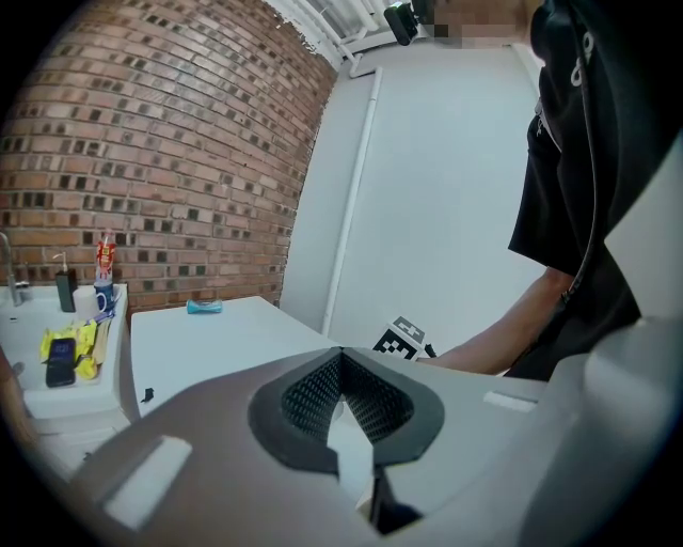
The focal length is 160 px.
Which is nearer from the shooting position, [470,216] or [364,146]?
[470,216]

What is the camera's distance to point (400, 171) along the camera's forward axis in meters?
0.653

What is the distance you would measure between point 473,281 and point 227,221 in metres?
1.089

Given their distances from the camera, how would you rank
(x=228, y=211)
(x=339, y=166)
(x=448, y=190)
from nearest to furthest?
(x=448, y=190), (x=228, y=211), (x=339, y=166)

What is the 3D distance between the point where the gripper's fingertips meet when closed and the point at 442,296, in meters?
0.629

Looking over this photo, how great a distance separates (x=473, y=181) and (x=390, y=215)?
39.2cm

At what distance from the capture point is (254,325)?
1.827 ft

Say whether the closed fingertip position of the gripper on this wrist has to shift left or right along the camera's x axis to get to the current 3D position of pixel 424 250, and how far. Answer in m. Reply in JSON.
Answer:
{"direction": "right", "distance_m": 0.333}

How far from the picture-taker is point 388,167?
67.8 cm

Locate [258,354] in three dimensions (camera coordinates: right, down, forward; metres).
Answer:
(-0.249, 0.249, 0.421)

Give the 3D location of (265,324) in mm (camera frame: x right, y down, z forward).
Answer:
(-304, 210, 587)

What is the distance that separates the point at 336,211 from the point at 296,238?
0.320 m

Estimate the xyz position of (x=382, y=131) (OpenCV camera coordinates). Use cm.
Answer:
(21.3, -73.2, 67.8)

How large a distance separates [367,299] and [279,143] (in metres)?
0.955

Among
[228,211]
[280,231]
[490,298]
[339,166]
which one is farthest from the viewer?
[280,231]

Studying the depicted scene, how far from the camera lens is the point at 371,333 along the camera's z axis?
29.41 inches

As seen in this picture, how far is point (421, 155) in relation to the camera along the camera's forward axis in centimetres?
60.0

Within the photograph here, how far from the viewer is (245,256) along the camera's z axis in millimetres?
778

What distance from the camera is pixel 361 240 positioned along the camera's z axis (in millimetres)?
762

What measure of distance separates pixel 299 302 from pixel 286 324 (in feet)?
1.124

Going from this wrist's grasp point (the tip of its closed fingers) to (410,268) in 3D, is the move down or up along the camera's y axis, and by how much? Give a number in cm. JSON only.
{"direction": "up", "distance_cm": 6.4}

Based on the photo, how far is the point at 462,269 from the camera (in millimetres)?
550

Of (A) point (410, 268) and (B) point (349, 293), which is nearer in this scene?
(A) point (410, 268)

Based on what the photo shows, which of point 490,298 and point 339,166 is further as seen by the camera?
point 339,166

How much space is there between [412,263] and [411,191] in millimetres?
318

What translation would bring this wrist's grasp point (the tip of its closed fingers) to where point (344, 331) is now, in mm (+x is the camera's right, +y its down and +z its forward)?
(3, 267, 712)

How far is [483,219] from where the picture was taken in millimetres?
498
